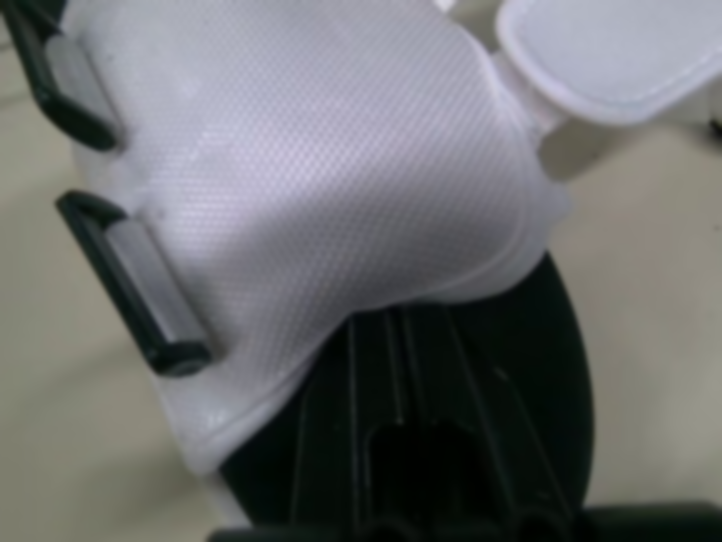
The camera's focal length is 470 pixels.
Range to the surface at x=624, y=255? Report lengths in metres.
0.134 metres
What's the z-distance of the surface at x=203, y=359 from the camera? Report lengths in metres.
0.069 metres
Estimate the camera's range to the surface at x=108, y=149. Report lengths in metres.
0.085 metres
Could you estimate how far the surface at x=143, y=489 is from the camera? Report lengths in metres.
0.091 metres
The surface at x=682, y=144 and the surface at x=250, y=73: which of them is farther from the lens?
the surface at x=682, y=144
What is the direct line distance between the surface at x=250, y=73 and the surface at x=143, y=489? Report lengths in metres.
0.082 metres
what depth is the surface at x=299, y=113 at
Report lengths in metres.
0.078 metres
